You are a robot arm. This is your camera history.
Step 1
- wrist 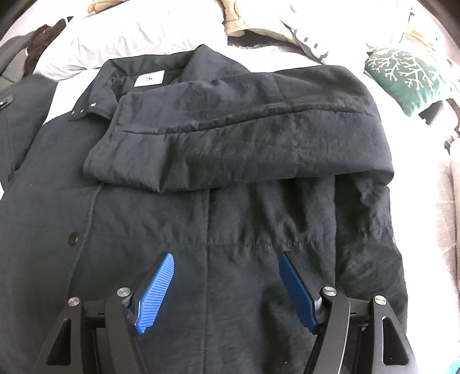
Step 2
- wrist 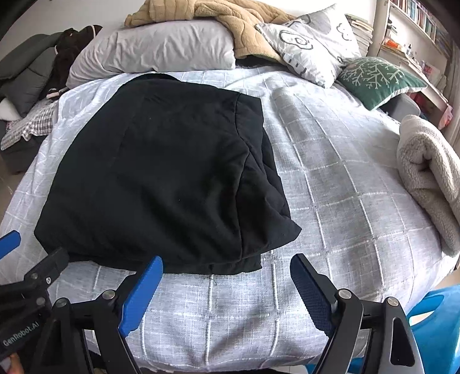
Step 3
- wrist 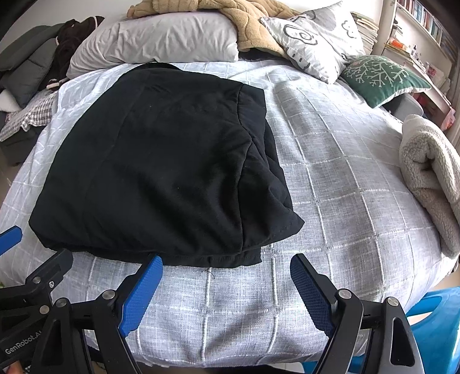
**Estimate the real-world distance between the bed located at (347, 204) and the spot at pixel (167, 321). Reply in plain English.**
The distance of the bed located at (347, 204) from the spot at pixel (167, 321) is about 27.1 cm.

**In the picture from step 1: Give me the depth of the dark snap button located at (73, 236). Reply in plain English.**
The distance from the camera to the dark snap button located at (73, 236) is 12.7 cm.

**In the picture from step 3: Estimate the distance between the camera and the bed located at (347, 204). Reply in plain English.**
The estimated depth of the bed located at (347, 204) from the camera is 22.6 cm.

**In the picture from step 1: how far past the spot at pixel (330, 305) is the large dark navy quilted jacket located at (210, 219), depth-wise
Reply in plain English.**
Seen from the camera, the large dark navy quilted jacket located at (210, 219) lies further off than the spot at pixel (330, 305) by about 8.6 cm.

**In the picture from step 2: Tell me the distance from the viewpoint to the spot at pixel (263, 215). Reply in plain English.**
The camera sees the spot at pixel (263, 215) at a depth of 15.5 cm.

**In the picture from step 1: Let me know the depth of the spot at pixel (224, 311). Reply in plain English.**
The camera is separated from the spot at pixel (224, 311) by 10.1 cm.

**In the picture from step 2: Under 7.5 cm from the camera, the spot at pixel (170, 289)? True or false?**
false

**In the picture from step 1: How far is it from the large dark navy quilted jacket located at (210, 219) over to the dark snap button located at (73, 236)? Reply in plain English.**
Going straight from the large dark navy quilted jacket located at (210, 219) to the dark snap button located at (73, 236) covers 13.7 cm.

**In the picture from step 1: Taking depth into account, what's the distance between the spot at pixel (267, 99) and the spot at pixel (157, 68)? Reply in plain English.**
The distance of the spot at pixel (267, 99) from the spot at pixel (157, 68) is about 25.8 cm.

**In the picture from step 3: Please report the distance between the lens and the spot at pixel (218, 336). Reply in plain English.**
Along the camera's viewing axis, the spot at pixel (218, 336) is 14.4 cm out.

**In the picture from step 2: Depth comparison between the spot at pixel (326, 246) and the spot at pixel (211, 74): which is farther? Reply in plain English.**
Seen from the camera, of the spot at pixel (326, 246) and the spot at pixel (211, 74) the further one is the spot at pixel (211, 74).

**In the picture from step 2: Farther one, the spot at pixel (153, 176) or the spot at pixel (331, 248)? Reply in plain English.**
Between the spot at pixel (153, 176) and the spot at pixel (331, 248), the object deeper in the scene is the spot at pixel (331, 248).

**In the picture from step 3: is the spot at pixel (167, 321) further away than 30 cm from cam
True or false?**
false

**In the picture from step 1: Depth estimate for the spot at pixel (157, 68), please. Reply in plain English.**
The scene depth at the spot at pixel (157, 68) is 30.0 cm.

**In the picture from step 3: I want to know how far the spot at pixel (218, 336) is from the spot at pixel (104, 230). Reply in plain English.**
The distance from the spot at pixel (218, 336) to the spot at pixel (104, 230) is 14.9 cm.

